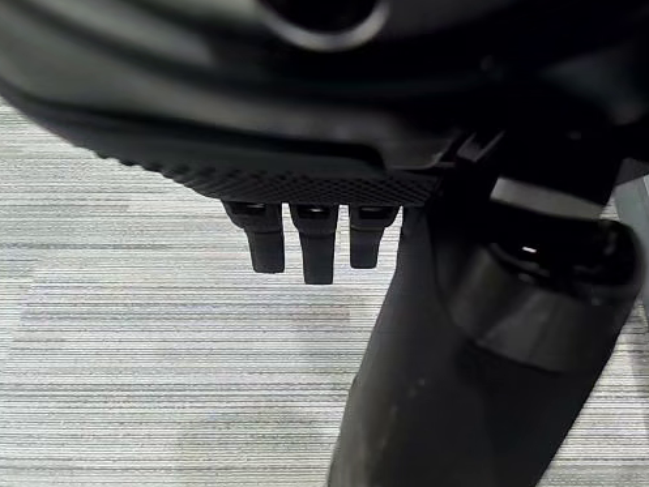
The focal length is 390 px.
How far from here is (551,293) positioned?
60 millimetres

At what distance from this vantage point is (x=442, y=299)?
0.07m

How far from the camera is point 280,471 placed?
50.3 centimetres

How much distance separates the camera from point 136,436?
53.1 centimetres

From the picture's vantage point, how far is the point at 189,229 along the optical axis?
0.68m

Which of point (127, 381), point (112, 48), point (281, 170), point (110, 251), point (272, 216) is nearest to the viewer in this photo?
point (112, 48)

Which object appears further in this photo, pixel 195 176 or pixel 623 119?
pixel 195 176

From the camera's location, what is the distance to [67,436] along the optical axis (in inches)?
21.05

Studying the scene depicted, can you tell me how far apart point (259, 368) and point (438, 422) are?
523 millimetres

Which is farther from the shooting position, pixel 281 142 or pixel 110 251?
pixel 110 251

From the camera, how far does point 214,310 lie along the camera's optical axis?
0.61 metres

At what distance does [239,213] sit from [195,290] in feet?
1.76

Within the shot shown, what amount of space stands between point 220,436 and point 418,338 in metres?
0.53

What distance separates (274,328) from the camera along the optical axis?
59.7cm

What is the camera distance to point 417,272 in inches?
3.15

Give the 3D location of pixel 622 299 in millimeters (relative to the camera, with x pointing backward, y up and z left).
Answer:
(-61, -9, -49)

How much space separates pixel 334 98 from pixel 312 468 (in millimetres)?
547

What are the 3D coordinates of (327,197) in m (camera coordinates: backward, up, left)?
(-0.089, 0.010, -0.001)

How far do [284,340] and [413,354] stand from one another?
1.730 ft

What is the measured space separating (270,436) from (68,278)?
0.39 meters

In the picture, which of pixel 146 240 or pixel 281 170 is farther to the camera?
pixel 146 240

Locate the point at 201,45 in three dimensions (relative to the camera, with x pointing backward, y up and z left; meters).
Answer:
(-0.054, 0.024, 0.015)

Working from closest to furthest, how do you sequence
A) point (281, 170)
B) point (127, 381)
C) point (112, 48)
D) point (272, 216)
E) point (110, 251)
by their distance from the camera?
point (112, 48), point (281, 170), point (272, 216), point (127, 381), point (110, 251)
